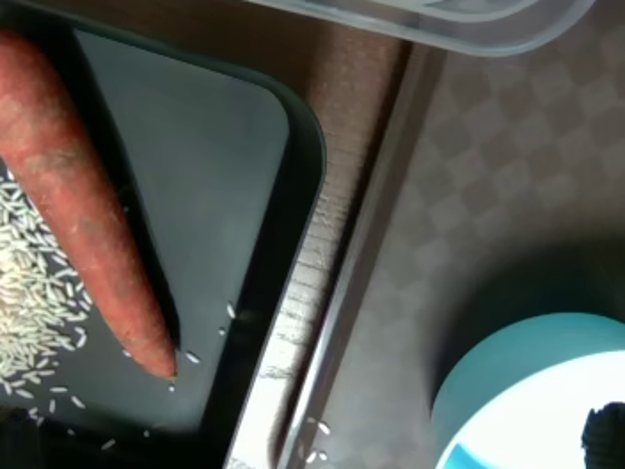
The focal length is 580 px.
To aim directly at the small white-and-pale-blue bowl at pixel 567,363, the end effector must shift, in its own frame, down.
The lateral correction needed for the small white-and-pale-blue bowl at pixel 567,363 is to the right.
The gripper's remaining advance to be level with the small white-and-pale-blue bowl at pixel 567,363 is 74 mm.
